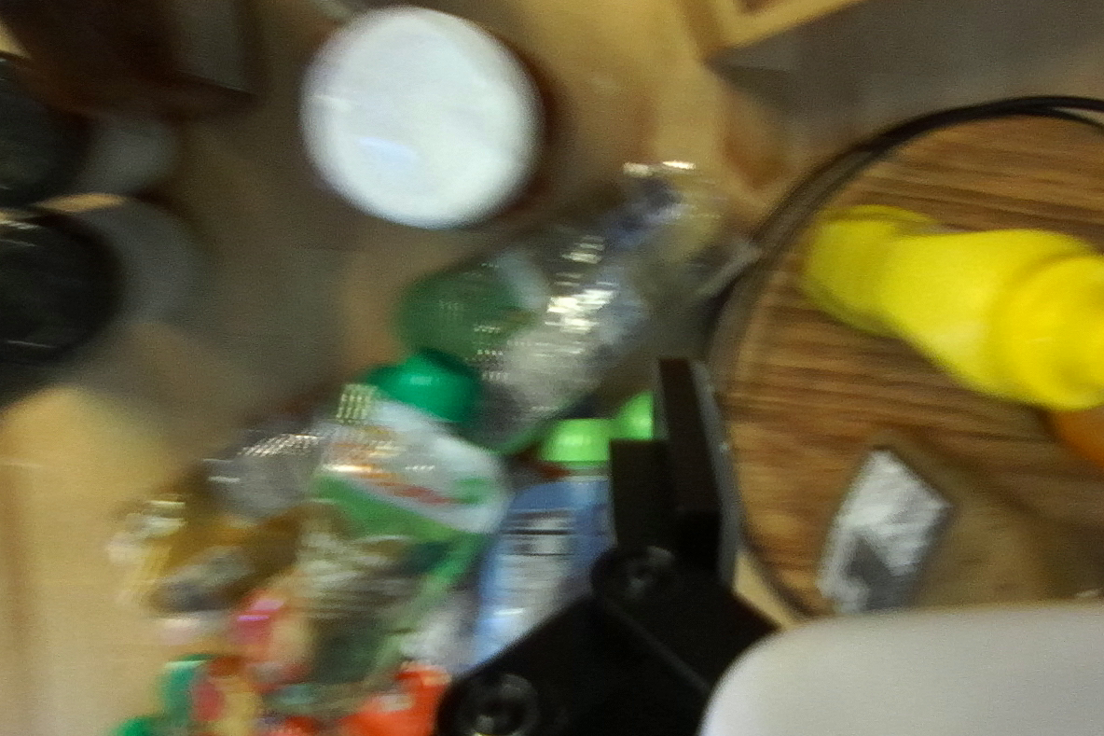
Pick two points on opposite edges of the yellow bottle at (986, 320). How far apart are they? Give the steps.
Real size ≈ 4.4 cm
Edges: (971, 387), (1007, 230)
Size in the image = sqrt((1007 - 971)^2 + (387 - 230)^2) = 161 px
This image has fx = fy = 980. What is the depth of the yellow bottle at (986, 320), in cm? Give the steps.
Depth = focal length * real size / size in the image = 980 * 4.4 / 161 = 26.8 cm
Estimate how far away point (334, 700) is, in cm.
39.7
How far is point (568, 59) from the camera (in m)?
0.378
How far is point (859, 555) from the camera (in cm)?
36.9
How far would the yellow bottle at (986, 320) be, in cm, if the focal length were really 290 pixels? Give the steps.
Depth = focal length * real size / size in the image = 290 * 4.4 / 161 = 7.9 cm
